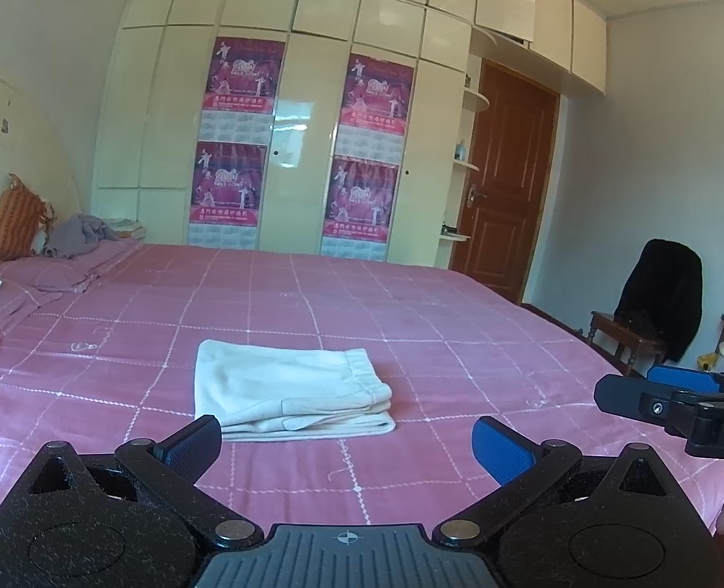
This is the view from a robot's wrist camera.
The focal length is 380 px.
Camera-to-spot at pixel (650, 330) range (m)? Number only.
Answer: 1.89
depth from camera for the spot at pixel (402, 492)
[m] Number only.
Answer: 0.43
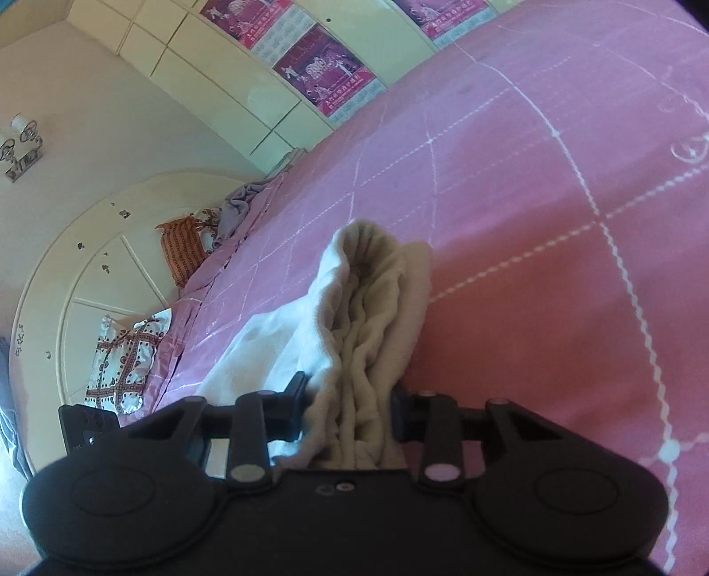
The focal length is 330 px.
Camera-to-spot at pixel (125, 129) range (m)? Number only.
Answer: 1.38
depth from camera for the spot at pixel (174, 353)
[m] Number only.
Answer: 0.94
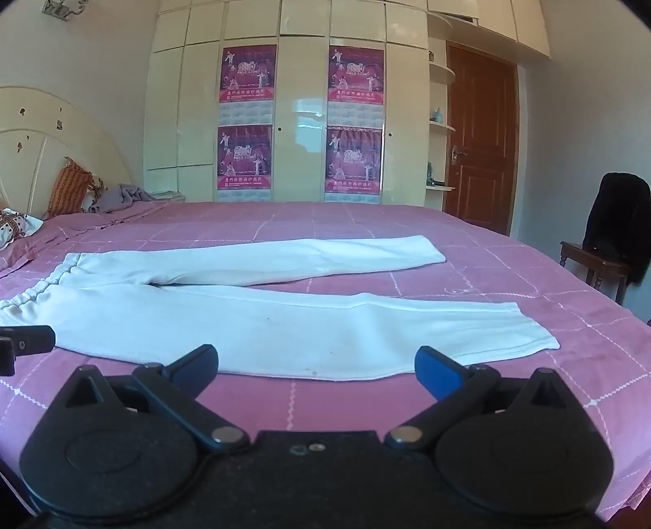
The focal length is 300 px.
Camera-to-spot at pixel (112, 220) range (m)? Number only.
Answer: 1.05
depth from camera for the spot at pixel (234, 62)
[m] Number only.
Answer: 1.71
